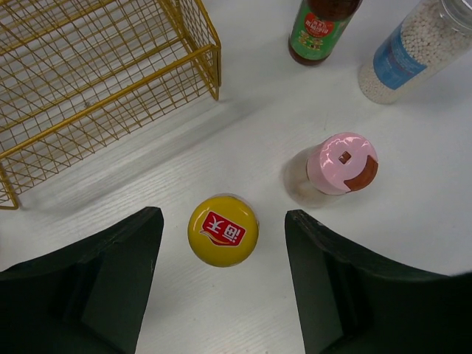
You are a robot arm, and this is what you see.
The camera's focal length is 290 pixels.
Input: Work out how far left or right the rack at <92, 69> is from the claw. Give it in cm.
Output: left 15.4 centimetres
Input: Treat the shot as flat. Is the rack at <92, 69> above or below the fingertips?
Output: above
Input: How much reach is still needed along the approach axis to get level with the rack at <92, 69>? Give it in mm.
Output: about 219 millimetres
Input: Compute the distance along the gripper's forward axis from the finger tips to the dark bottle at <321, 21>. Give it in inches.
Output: about 8.0 inches
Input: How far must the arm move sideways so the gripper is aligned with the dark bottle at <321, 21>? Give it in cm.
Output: right 8.7 centimetres
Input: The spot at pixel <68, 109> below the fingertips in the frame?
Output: no
